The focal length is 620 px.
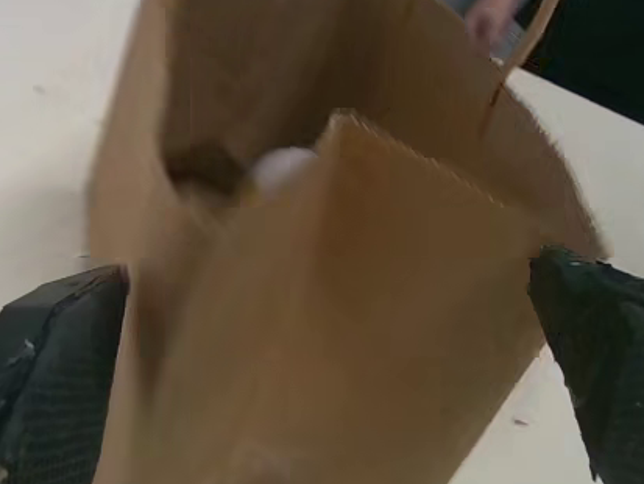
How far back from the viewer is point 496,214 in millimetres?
99

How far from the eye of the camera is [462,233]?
10.0 centimetres

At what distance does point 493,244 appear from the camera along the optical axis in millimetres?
101

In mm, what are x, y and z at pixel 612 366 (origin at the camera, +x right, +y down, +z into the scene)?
(37, 16, 80)

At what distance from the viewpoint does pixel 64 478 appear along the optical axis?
7.0cm

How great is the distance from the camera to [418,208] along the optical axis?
0.10 m

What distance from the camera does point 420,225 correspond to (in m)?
0.10

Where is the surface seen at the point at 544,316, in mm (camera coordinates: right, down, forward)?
(34, 11, 96)

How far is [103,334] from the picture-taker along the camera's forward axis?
0.09 m

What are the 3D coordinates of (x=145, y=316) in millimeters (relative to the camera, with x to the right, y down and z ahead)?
(-29, 12, 99)

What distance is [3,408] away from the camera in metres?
0.06

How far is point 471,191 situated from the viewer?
97 millimetres
